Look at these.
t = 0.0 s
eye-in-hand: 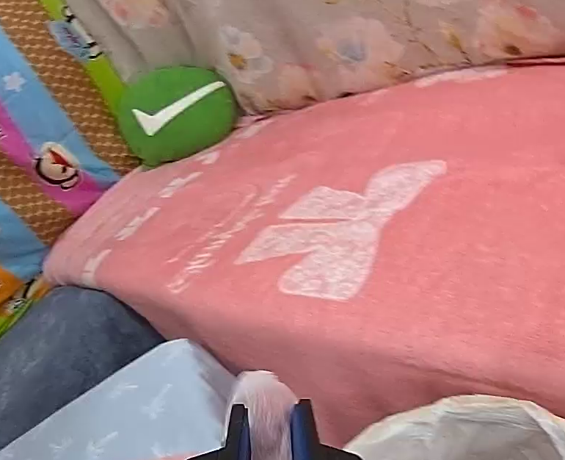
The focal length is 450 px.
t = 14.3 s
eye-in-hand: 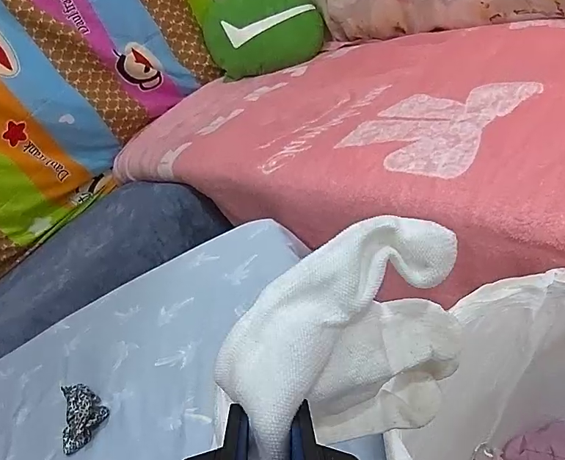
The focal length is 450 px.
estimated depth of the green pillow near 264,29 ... 1252 millimetres
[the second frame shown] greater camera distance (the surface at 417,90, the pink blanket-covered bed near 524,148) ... the surface at 417,90
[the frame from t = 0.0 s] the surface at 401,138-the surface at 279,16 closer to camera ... the surface at 401,138
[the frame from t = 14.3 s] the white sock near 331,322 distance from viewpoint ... 118 millimetres
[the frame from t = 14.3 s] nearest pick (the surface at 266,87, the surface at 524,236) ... the surface at 524,236
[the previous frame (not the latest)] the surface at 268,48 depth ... 1109 millimetres
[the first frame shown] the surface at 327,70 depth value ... 1077 millimetres
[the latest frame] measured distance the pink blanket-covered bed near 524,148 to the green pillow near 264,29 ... 1007 millimetres
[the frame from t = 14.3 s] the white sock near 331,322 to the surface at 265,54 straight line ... 1273 millimetres
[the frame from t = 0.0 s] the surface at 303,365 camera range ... 479 millimetres
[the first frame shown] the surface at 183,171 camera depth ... 1145 millimetres
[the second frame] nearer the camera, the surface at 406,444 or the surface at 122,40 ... the surface at 406,444
